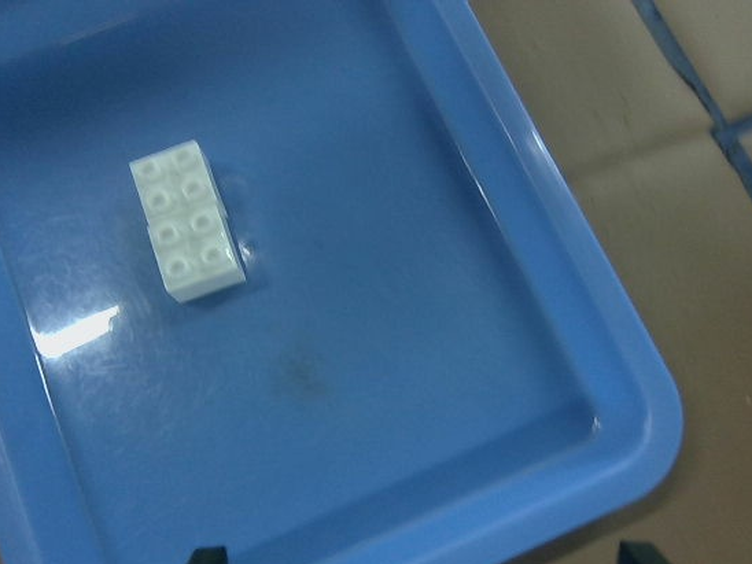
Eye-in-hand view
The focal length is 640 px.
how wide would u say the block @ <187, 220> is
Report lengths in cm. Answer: 3.4
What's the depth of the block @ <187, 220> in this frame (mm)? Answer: 280
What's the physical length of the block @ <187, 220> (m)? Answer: 0.067
